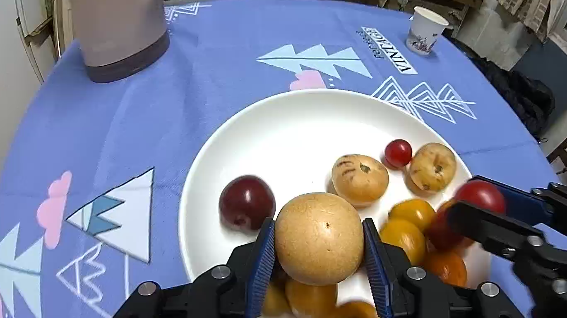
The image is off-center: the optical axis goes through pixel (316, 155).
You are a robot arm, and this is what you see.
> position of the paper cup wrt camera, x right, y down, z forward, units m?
(0.201, -0.253, 0.398)
